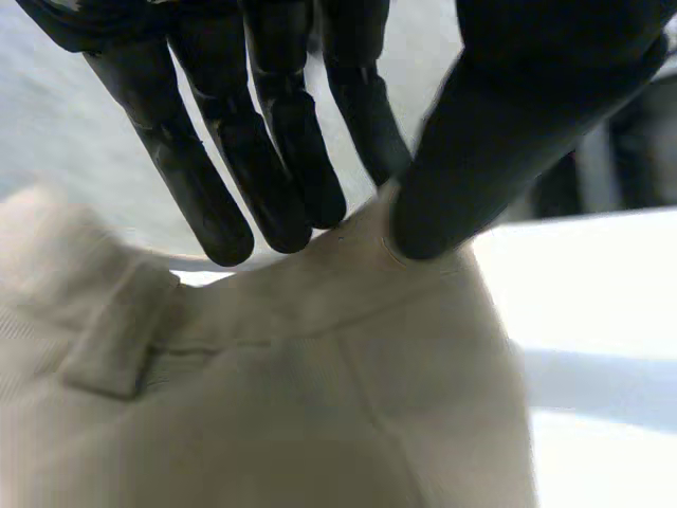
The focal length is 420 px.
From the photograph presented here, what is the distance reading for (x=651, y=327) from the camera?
320 mm

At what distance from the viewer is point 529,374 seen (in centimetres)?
31.6
